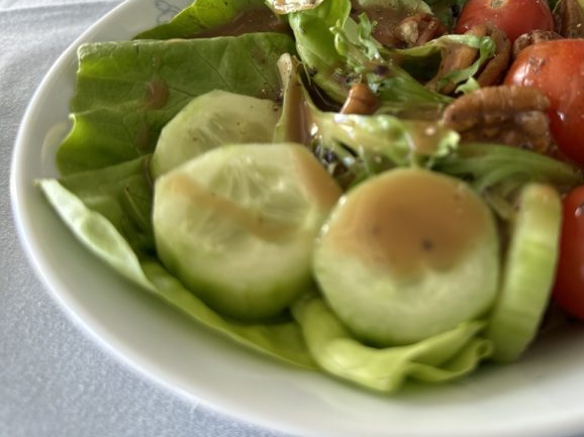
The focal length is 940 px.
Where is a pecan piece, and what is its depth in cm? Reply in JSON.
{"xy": [502, 117], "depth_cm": 21.0}
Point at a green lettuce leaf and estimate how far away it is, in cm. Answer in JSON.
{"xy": [167, 284], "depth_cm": 18.6}
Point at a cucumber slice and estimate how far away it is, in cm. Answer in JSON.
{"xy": [244, 224], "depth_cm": 18.8}
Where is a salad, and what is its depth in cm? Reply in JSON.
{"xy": [391, 152], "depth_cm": 19.6}
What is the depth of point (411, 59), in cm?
24.3
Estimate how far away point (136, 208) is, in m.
0.206
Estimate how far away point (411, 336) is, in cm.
18.0
